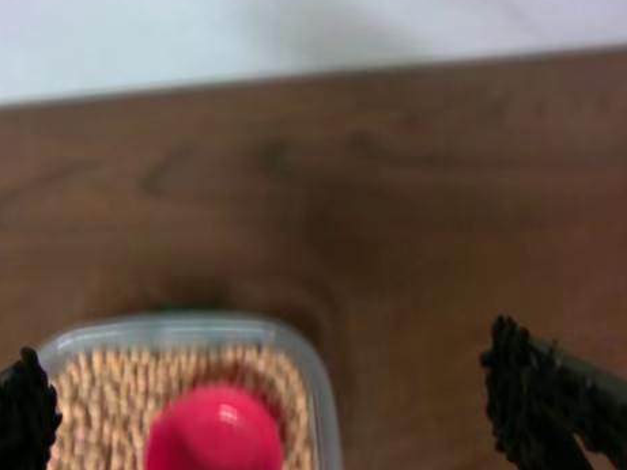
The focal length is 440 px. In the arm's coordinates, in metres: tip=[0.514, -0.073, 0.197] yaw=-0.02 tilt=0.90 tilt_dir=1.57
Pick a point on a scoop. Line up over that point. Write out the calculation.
Scoop: at (214, 435)
Spot straight below the gripper: (260, 421)
Offset right in the image ≈ -0.024 m
Offset up in the image ≈ -0.006 m
Image right, in the arm's axes = (cos(yaw), sin(yaw)) = (cos(-0.02), sin(-0.02)) = (1.000, -0.020)
Image up, in the arm's axes = (-sin(yaw), cos(yaw)) = (0.020, 1.000)
Move = offset right * image right + offset up * image up = -0.024 * (1.000, -0.020) + (-0.006) * (0.020, 1.000) = (-0.024, -0.006) m
Goal = tip + move = (0.514, -0.073) + (-0.024, -0.006) = (0.490, -0.079) m
Length of the move = sqrt((-0.024)^2 + (-0.006)^2) = 0.025 m
Lined up already (within 0.02 m)? 0.025 >= 0.02, so no
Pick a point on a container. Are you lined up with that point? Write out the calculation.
Container: at (159, 330)
Spot straight below the gripper: (260, 421)
Offset right in the image ≈ -0.054 m
Offset up in the image ≈ 0.043 m
Image right, in the arm's axes = (cos(yaw), sin(yaw)) = (cos(-0.02), sin(-0.02)) = (1.000, -0.020)
Image up, in the arm's axes = (-sin(yaw), cos(yaw)) = (0.020, 1.000)
Move = offset right * image right + offset up * image up = -0.054 * (1.000, -0.020) + 0.043 * (0.020, 1.000) = (-0.053, 0.044) m
Goal = tip + move = (0.514, -0.073) + (-0.053, 0.044) = (0.461, -0.029) m
Length of the move = sqrt((-0.053)^2 + 0.044^2) = 0.069 m
Lined up (within 0.02 m)? 0.069 >= 0.02, so no
